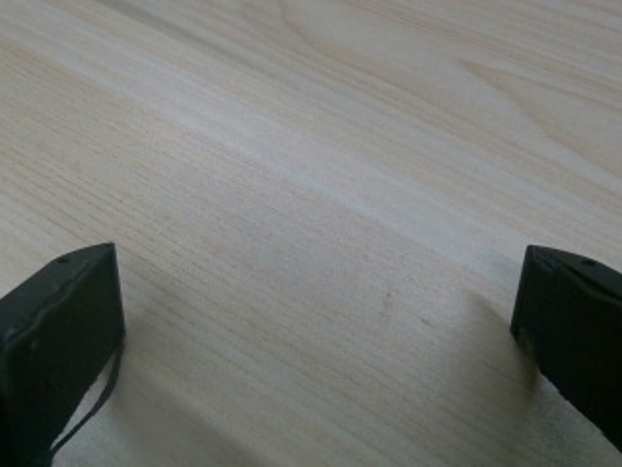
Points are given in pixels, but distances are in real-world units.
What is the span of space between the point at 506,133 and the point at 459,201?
0.104 ft

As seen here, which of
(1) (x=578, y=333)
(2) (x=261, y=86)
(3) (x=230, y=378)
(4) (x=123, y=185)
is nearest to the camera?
(1) (x=578, y=333)

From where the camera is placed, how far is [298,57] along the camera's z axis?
0.148 metres

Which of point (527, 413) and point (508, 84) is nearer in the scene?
point (527, 413)

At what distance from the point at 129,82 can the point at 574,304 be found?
5.45 inches

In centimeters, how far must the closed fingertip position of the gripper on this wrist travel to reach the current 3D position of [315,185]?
2.3

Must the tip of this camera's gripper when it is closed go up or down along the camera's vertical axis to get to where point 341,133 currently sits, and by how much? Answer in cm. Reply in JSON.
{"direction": "up", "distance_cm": 3.8}

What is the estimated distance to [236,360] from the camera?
0.328 ft

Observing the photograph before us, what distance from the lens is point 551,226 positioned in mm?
123

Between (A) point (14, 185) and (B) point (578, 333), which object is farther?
(A) point (14, 185)

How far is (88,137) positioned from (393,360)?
111mm

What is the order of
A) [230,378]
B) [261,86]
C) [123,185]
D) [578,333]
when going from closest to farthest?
[578,333], [230,378], [123,185], [261,86]

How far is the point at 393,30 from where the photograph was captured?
0.157 metres

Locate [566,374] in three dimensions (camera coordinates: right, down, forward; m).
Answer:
(0.045, 0.025, 0.079)

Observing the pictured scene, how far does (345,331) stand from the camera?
4.15 inches

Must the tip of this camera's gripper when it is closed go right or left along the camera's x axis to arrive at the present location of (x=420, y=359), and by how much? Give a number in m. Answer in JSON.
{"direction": "right", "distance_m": 0.026}

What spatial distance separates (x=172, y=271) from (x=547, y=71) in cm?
14.2

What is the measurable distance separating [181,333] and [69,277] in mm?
40

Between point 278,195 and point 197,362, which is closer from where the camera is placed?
point 197,362

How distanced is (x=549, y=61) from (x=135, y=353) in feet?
0.538

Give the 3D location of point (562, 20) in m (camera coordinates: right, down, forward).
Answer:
(0.094, -0.080, 0.164)

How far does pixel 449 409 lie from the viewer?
3.90 inches

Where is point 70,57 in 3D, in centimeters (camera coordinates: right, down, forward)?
(-8.5, -6.2, 14.2)

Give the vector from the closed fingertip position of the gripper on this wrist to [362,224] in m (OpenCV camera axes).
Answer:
(0.014, -0.009, 0.007)

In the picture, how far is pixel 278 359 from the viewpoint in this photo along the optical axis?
0.331ft

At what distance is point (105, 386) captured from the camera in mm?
95

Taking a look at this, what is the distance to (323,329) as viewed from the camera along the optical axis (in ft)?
0.345
